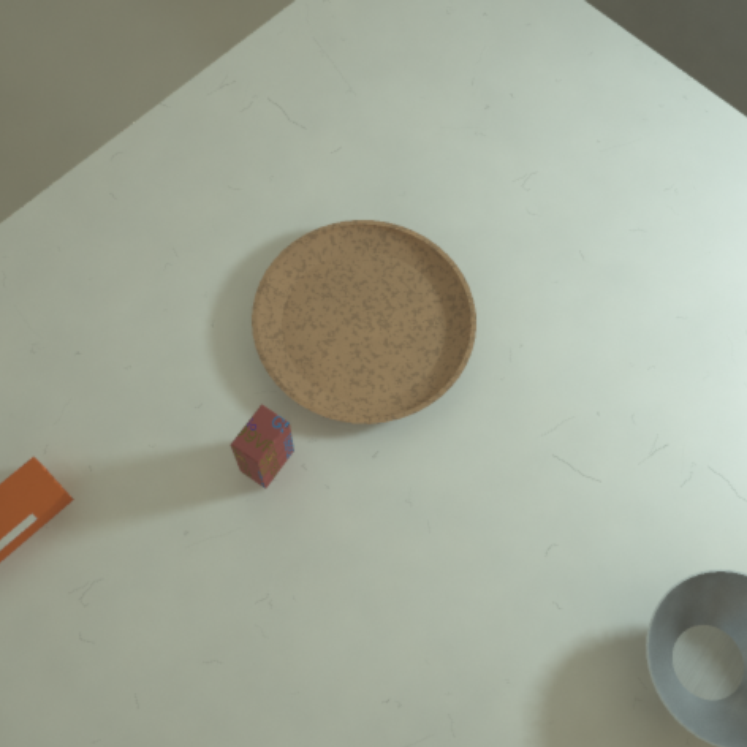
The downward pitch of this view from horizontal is 68 deg.
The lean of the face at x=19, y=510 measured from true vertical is 90 deg.
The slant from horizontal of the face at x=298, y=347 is 0 deg.
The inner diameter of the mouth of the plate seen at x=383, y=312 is 5 in.
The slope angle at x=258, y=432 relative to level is 0 deg.
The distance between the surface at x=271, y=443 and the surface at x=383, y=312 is 5 in.
